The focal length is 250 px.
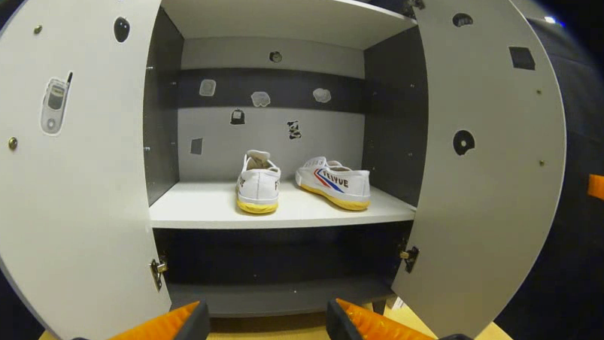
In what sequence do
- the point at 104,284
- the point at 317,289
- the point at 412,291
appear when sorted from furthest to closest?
the point at 317,289 > the point at 412,291 > the point at 104,284

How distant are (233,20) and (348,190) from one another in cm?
47.3

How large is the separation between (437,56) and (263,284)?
1.927ft

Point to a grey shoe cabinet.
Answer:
[280,10]

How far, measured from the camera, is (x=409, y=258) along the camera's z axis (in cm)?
38.9

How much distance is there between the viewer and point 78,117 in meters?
0.133

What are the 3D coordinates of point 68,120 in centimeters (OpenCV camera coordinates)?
(-18.2, -5.3, 12.0)

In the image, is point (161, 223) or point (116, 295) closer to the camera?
point (116, 295)

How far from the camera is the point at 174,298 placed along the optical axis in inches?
13.50

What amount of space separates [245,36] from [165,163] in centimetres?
41.7

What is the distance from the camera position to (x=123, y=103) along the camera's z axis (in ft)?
0.707

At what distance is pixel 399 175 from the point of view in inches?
18.91

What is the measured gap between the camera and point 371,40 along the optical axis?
1.668ft

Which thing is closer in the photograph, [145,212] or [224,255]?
[145,212]

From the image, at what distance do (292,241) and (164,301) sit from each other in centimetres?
38.9

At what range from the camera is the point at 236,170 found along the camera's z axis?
592 mm

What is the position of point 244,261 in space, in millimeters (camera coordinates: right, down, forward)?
(-129, 241, 509)

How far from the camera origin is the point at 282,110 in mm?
596
